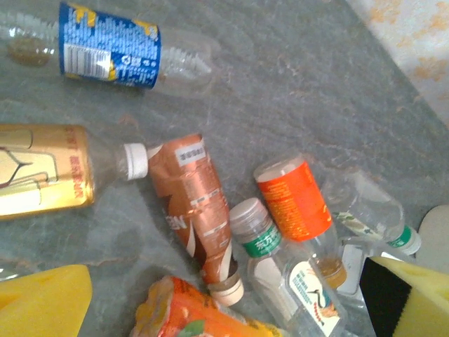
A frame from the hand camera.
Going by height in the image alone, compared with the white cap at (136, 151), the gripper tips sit lower.
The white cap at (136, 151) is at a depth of 8.9 inches.
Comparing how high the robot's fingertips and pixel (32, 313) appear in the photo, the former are higher.
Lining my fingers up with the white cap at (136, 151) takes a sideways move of 2.8 inches to the left.
